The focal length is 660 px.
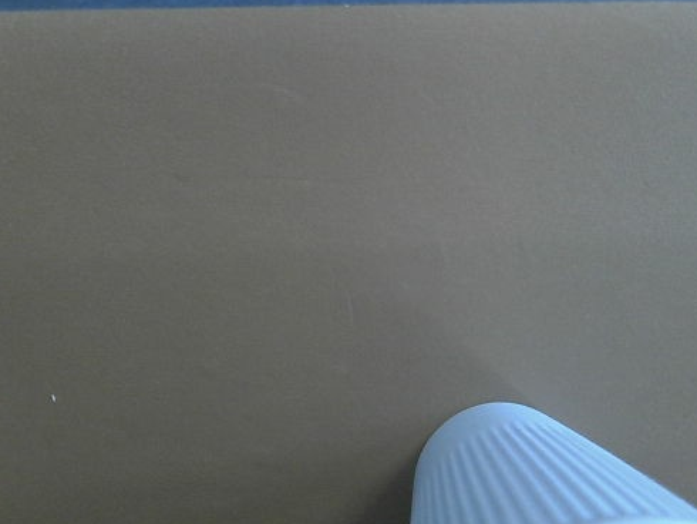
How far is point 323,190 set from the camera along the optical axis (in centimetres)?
21.3

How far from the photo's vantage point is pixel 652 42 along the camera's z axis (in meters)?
0.210

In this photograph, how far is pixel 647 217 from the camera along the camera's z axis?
21.5 centimetres

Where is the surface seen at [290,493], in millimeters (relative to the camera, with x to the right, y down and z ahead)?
(-19, 77, 221)

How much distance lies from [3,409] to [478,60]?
189 mm

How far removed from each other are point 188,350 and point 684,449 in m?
0.170

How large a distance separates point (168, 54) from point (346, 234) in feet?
0.259

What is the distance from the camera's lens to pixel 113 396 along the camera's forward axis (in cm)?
21.8

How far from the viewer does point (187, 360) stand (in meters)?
0.217

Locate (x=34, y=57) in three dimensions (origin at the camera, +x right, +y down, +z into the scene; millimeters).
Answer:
(-97, -63, 209)

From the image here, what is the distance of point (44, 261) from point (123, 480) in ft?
0.247

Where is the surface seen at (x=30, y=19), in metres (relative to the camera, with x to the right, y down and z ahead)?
(-0.098, -0.075, 0.209)

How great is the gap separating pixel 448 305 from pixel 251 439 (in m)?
0.078

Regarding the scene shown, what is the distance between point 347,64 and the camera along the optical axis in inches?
8.28

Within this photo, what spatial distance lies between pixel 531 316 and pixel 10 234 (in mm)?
169

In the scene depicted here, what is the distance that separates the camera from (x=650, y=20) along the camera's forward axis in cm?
21.0

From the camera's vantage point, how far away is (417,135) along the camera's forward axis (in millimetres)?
212

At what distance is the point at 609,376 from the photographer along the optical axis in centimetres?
21.9
